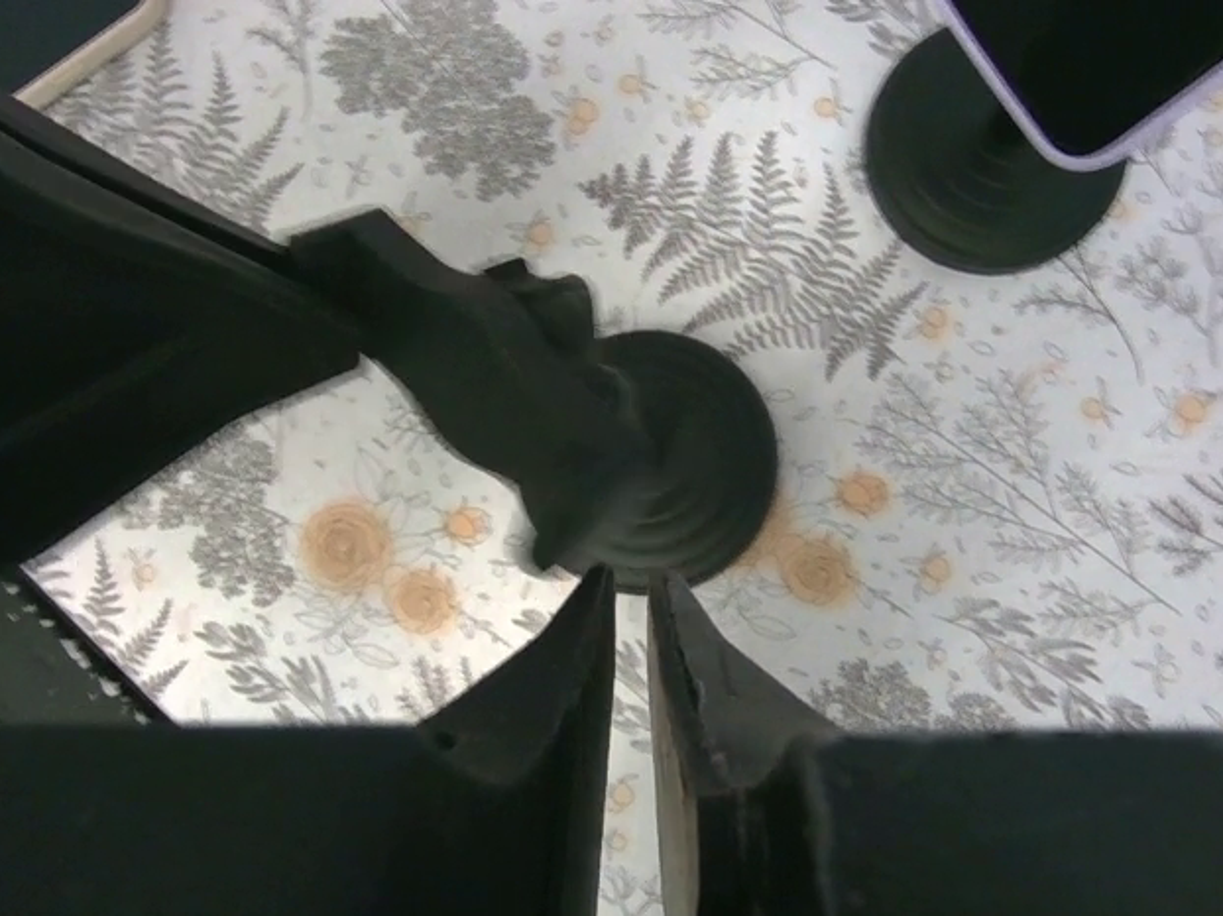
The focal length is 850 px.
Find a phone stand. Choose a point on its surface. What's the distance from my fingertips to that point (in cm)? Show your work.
Where the fingertips would meet: at (632, 586), depth ≈ 14.9 cm
Phone stand: at (986, 205), depth ≈ 35.9 cm
Forward = object depth − fingertip depth = 35.9 − 14.9 = 21.0 cm
Right of the fingertips ≈ 14.9 cm
Down from the fingertips ≈ -13.5 cm
Distance = √(forward² + right² + down²) = √(21.0² + 14.9² + (-13.5)²) = 29.1 cm
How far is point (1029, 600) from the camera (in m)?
0.362
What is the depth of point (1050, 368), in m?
0.368
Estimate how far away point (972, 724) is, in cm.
36.0
